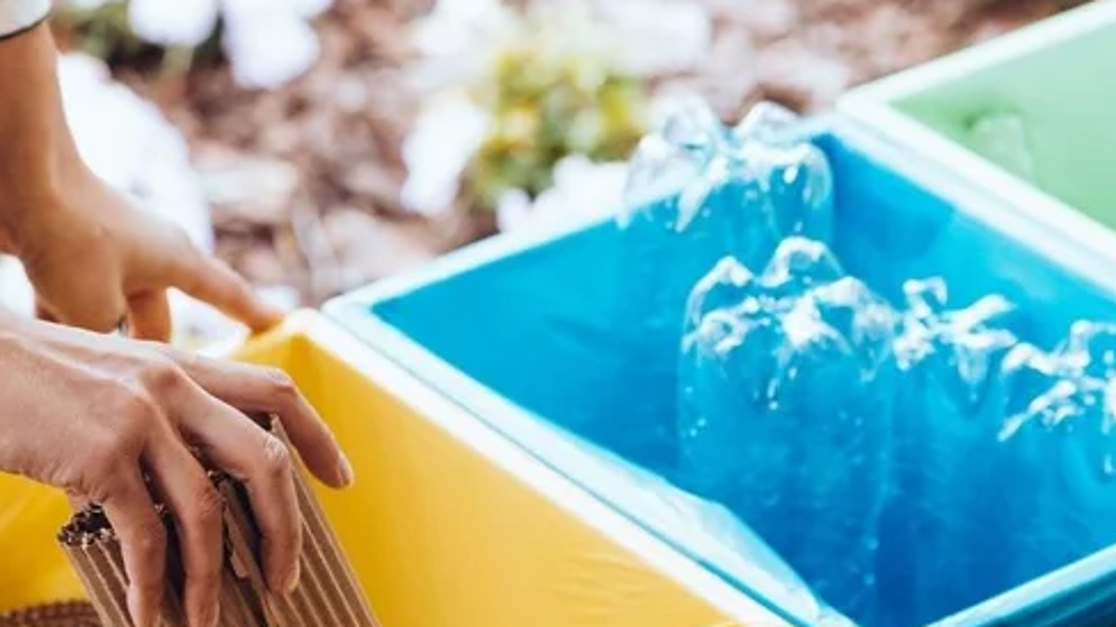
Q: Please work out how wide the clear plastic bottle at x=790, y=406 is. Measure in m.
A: 0.07 metres
